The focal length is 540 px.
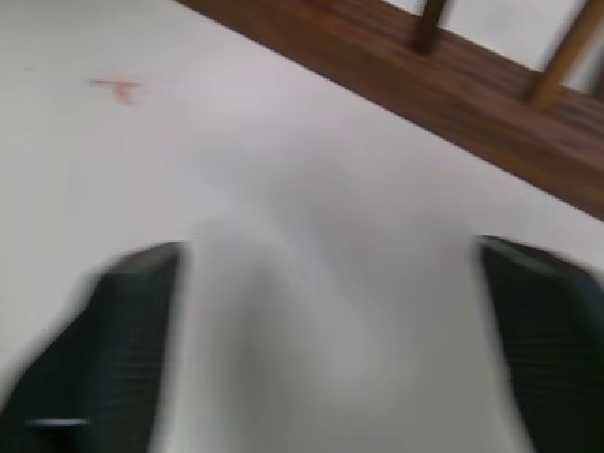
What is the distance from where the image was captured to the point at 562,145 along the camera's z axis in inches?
6.12

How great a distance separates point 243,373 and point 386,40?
0.110 m

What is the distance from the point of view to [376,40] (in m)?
0.170

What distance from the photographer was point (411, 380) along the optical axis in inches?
5.19

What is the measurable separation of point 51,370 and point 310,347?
8.0 centimetres

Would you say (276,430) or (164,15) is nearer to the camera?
(276,430)

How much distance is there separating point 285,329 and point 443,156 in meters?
0.076

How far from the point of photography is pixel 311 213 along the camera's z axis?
0.512 feet

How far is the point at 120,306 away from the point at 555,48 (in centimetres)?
13.3

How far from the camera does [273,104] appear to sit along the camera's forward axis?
17.7 cm

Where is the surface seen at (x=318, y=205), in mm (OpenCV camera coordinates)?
(5, -6, 158)

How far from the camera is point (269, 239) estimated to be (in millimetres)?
150

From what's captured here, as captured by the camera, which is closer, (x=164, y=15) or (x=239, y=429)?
(x=239, y=429)

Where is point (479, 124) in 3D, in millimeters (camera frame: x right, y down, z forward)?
(53, -31, 164)

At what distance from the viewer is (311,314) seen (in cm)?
14.0

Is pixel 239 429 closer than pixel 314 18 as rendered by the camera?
Yes

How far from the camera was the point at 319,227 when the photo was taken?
0.504 feet

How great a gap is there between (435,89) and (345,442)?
0.341 ft

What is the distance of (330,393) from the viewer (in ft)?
0.426

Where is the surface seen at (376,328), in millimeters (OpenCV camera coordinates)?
(19, 26, 139)
